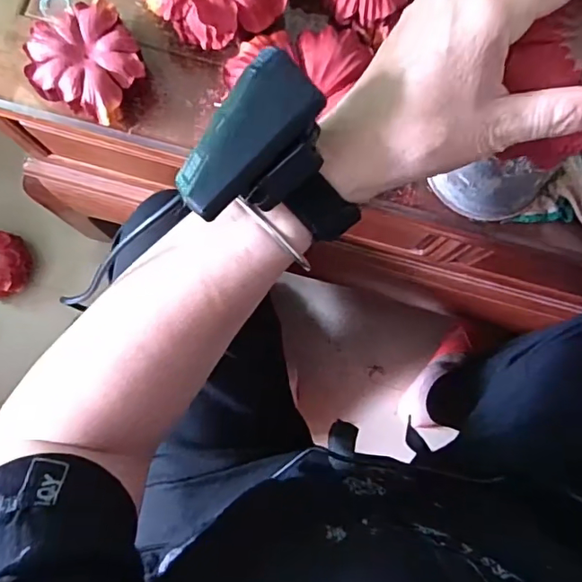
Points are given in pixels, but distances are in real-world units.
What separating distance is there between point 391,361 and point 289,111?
735 mm

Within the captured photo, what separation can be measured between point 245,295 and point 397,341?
689mm

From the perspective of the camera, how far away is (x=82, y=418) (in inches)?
9.50

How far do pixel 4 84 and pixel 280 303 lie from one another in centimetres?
54.8

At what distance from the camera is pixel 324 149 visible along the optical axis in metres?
0.234

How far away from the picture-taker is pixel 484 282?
0.564 m

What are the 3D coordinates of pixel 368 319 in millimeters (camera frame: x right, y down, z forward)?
(133, 45, 913)

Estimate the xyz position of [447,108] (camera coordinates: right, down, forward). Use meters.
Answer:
(0.066, -0.078, 0.219)

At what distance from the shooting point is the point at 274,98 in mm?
201

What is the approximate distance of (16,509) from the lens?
0.706 feet

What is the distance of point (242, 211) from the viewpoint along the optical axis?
23.5cm

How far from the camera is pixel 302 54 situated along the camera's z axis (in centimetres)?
36.9

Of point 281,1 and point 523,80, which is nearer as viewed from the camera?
point 523,80

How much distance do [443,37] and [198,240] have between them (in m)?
0.139

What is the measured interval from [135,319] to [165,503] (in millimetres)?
252

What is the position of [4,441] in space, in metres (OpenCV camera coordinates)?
(-0.135, 0.070, 0.245)

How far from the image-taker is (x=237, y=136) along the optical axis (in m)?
0.205

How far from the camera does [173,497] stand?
0.444 meters

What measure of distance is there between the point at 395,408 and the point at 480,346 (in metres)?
0.165
